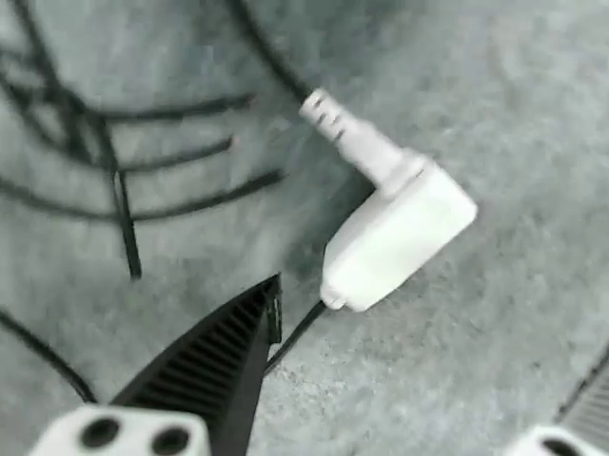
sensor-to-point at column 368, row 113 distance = 0.139 m
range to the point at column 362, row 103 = 0.137 m
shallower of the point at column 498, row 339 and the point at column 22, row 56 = The point at column 22, row 56
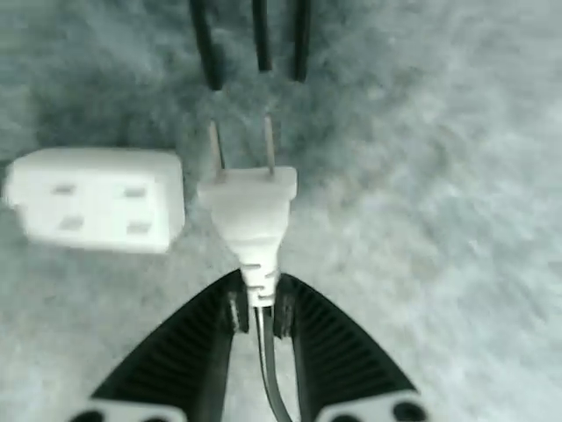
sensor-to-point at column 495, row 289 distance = 0.156 m
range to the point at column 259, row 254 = 0.107 m
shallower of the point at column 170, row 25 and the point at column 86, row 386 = The point at column 170, row 25
